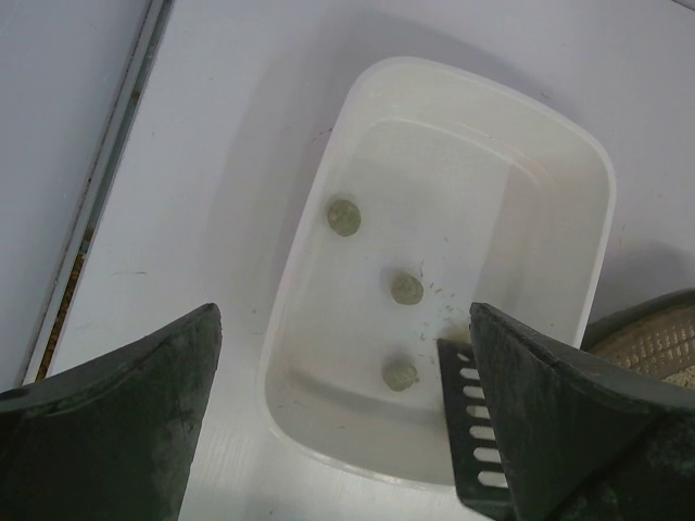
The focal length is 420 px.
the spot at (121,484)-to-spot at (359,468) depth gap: 0.264 m.
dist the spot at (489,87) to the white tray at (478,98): 0.016 m.
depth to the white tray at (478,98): 0.393 m.
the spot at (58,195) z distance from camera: 0.384 m.
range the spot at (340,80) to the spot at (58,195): 0.289 m.
